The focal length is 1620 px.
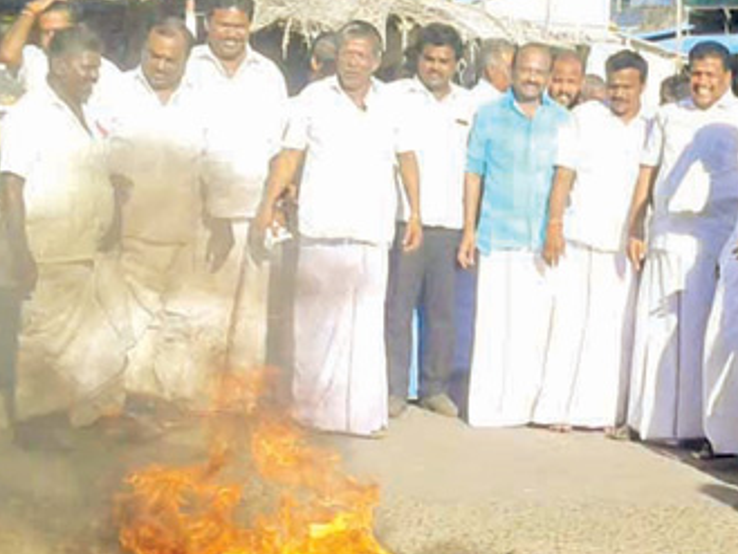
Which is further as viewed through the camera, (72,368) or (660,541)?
(72,368)

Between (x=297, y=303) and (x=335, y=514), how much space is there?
308cm

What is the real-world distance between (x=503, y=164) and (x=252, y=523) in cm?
344

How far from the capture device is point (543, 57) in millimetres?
8631

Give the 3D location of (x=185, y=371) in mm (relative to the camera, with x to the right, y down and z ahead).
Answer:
(-970, 502, 8652)

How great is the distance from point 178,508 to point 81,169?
2.40 m

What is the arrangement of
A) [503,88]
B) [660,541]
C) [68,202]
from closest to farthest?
[660,541] < [68,202] < [503,88]

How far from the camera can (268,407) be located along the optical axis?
28.6ft

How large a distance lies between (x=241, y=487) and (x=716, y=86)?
3547 mm

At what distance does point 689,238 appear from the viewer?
332 inches

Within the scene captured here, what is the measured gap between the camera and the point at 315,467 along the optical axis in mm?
6651

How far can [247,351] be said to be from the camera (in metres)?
8.80

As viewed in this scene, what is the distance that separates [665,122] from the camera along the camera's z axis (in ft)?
27.9

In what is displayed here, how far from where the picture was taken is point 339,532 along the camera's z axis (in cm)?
508

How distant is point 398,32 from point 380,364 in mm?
10769

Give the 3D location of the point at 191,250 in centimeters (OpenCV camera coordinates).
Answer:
(-91, -13, 843)

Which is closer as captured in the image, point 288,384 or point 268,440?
point 268,440

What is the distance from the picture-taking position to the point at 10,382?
9090 millimetres

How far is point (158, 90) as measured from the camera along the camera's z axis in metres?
8.07

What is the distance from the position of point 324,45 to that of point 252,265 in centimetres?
209

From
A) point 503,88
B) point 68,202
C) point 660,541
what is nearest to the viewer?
point 660,541

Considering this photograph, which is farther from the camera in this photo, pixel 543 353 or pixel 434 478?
pixel 543 353

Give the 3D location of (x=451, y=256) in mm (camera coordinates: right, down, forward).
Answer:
(464, -112, 9031)
